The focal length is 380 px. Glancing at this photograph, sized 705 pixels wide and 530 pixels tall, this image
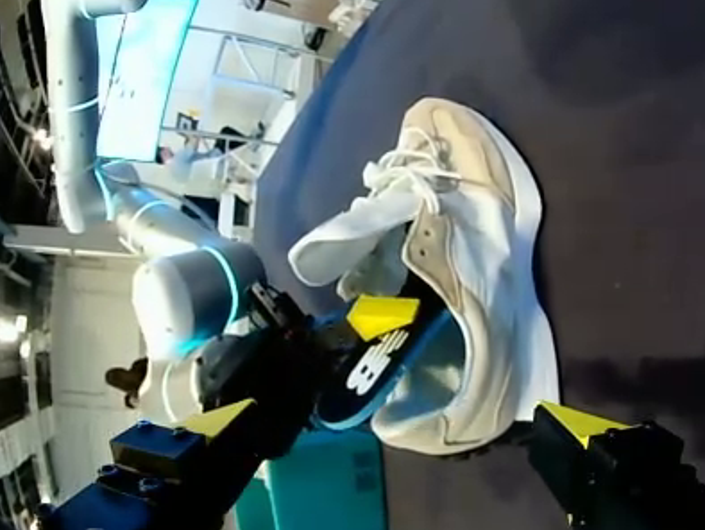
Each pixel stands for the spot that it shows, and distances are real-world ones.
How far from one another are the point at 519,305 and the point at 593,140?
0.126 m

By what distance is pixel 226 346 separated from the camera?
32.0 cm

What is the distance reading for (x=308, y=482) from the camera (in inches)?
14.50

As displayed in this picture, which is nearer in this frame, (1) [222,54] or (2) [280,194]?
(2) [280,194]

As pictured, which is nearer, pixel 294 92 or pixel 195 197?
pixel 294 92

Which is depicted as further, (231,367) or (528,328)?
(231,367)

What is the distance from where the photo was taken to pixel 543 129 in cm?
25.0

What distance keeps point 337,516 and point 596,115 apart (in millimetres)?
469

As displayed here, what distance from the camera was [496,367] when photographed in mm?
203

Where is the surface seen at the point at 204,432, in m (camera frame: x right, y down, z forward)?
(-0.038, 0.042, 0.084)

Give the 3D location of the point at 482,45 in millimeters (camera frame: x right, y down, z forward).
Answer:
(121, -216, 310)

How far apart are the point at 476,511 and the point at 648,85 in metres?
0.365

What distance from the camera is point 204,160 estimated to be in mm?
3656

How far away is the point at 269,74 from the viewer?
3230 mm

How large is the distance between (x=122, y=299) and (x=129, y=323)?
428 mm

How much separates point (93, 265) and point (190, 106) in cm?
401.0

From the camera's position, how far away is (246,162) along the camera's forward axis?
3973 millimetres

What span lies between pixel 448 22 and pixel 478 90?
12.2 cm

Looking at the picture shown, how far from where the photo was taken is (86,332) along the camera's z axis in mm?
5612

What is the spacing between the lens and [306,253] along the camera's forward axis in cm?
22.0

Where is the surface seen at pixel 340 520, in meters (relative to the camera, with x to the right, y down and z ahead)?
(-0.022, 0.296, 0.370)

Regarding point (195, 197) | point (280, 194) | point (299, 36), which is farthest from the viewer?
point (195, 197)

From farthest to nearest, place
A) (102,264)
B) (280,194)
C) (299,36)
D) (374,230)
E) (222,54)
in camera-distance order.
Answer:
(102,264)
(299,36)
(222,54)
(280,194)
(374,230)
